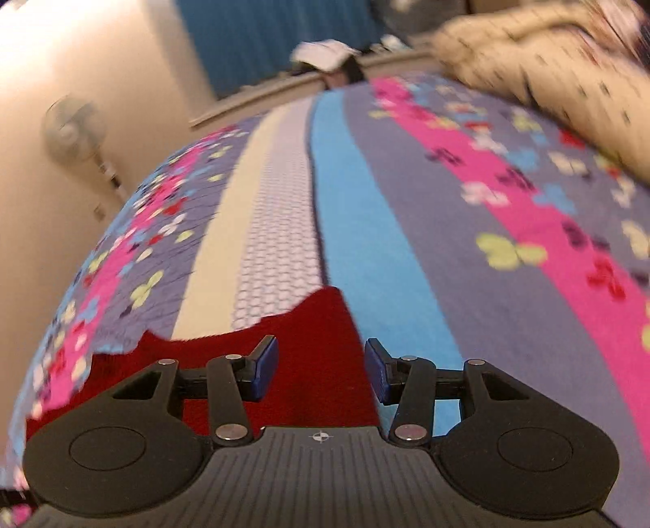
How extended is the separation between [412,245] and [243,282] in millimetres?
202

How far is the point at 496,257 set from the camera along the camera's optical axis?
0.27 m

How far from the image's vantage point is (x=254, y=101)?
153.4 centimetres

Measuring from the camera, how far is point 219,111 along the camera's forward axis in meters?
1.55

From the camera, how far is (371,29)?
5.486 ft

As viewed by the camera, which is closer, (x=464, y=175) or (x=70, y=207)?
(x=464, y=175)

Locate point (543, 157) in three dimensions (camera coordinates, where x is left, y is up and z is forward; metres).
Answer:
(-0.375, 0.193, 0.388)

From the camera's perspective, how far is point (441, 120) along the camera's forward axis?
23.10 inches

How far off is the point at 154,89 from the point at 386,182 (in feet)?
5.50

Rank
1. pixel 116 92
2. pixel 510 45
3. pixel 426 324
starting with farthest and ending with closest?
pixel 116 92 > pixel 510 45 > pixel 426 324

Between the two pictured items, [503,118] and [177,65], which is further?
[177,65]

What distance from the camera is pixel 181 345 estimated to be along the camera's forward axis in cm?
28.2

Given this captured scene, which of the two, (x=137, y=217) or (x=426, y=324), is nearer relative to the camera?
(x=426, y=324)

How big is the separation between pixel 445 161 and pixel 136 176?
1.88 metres

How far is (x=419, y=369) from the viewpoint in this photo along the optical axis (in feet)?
0.28

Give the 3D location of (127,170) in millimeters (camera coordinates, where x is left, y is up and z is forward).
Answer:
(1239, 646, 1580)

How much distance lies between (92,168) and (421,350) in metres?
2.05

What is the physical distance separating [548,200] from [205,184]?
2.295ft

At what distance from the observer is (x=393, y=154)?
0.51 metres

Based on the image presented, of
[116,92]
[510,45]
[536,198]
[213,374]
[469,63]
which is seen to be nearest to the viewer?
[213,374]

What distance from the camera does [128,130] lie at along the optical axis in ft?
4.71

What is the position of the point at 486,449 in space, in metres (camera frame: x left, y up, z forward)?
(-0.033, -0.036, 0.047)

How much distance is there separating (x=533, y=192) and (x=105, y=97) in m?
2.08
